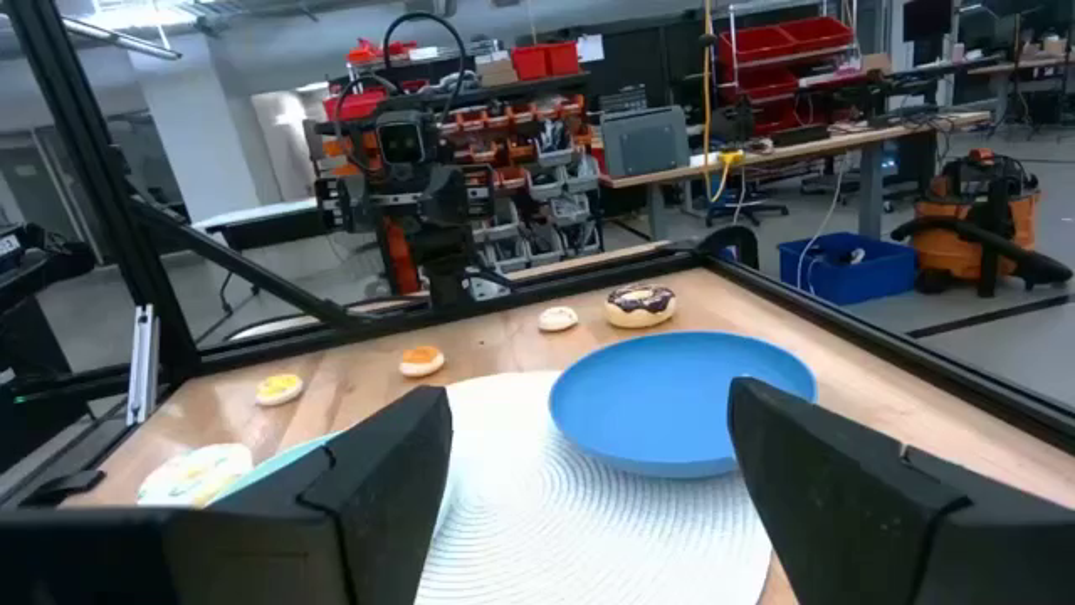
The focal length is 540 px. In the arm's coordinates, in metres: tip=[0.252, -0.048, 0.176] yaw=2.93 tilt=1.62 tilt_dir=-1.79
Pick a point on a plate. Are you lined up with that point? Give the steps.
Plate: pixel (640, 395)
Spot straight below the gripper: below the picture
Error right in the picture ≈ 0.046 m
Error up in the picture ≈ 0.309 m
Picture right, in the arm's axes = (cos(yaw), sin(yaw)) = (cos(2.93), sin(2.93)) = (-0.978, 0.210)
Picture up, in the arm's axes = (-sin(yaw), cos(yaw)) = (-0.210, -0.978)
Move = error right · picture right + error up · picture up = 0.046 · (-0.978, 0.210) + 0.309 · (-0.210, -0.978) = (-0.110, -0.293) m
Target = tip + move = (0.252, -0.048) + (-0.110, -0.293) = (0.142, -0.341) m
Distance to move = √((-0.110)² + (-0.293)²) = 0.313 m
Lined up (within 0.02 m)? 0.313 ≥ 0.02, so no
